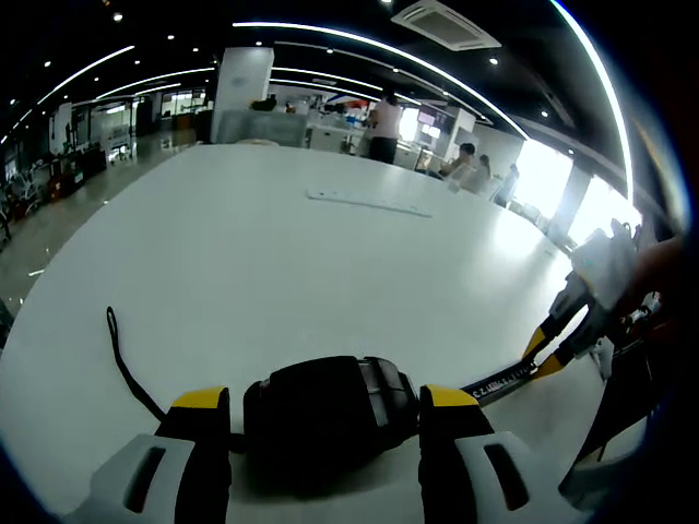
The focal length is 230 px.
Operator: From the viewpoint of this shot, is point (314, 84) under 300cm away?
Robot: no
Operator: Estimate depth: point (346, 146).
Robot: 275.0cm
Operator: How far does the camera sit from point (285, 271)?
Robot: 24.3cm
Operator: point (505, 273) further than 20cm from cam
Robot: yes
